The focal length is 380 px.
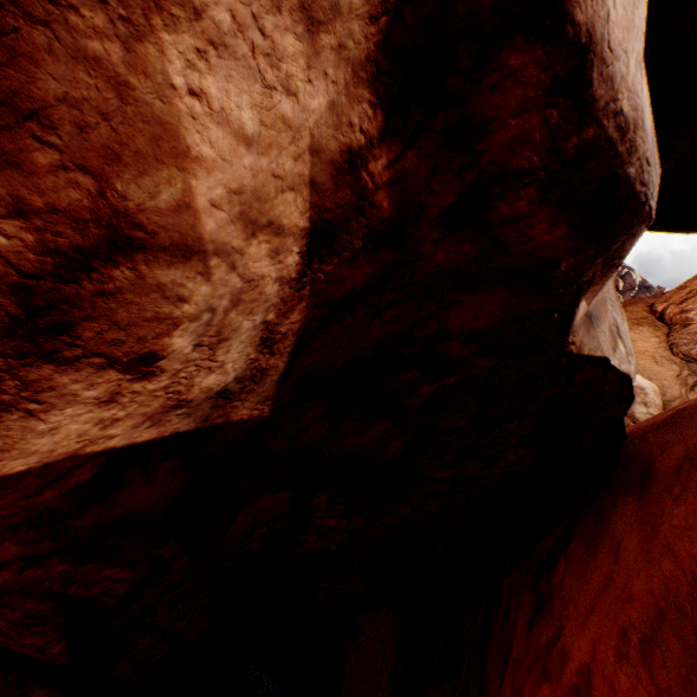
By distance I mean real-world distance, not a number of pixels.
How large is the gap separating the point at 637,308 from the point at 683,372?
7.87 meters

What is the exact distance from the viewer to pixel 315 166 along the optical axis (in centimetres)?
194

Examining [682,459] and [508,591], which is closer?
[682,459]

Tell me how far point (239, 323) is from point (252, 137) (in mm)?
1019

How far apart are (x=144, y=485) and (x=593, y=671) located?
315cm

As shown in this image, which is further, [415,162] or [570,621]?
[570,621]

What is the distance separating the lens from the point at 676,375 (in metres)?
35.6

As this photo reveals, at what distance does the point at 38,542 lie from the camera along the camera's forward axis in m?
2.89

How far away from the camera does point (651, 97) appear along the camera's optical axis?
13.0 ft

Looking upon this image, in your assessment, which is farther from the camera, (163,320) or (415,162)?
(415,162)

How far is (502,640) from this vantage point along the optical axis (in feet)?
12.4

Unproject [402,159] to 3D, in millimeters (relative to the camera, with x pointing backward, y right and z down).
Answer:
(-2150, 305, -1084)

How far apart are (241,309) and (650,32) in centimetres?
451

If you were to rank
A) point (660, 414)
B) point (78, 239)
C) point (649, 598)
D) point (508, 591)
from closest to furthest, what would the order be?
point (78, 239) < point (649, 598) < point (508, 591) < point (660, 414)

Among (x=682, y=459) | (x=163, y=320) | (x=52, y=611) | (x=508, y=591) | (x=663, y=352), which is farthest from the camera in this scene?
(x=663, y=352)

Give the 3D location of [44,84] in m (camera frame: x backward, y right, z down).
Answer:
(-1.14, -0.96, -0.83)

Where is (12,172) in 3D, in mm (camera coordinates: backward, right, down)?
(-1231, -1139, -598)

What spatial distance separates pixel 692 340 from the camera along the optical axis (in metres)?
34.2

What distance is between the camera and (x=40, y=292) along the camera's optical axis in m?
1.50

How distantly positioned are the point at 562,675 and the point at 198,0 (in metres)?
3.79

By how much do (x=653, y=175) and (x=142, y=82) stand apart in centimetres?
337

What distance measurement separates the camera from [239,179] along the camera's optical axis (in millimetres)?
1644

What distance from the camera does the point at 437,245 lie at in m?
2.66
